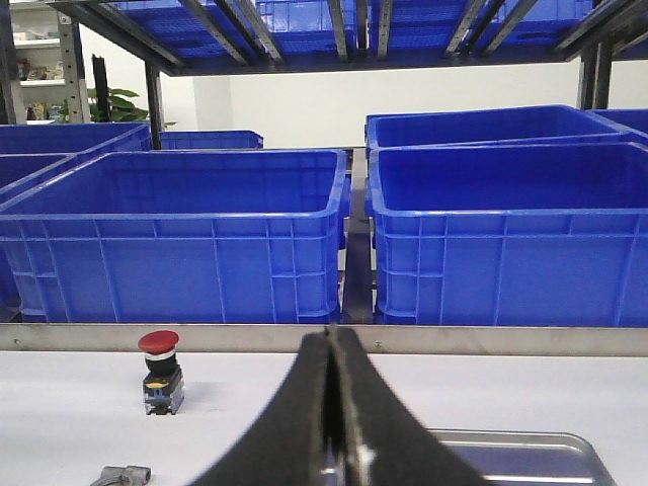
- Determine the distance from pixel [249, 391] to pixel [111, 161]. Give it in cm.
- 52.6 cm.
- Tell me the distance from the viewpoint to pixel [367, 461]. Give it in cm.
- 6.6 cm.
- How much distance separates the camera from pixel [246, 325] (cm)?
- 61.1 cm.
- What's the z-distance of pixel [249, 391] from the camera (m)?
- 0.534 m.
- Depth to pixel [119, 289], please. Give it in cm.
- 62.1 cm.
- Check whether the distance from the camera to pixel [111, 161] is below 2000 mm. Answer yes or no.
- Yes.
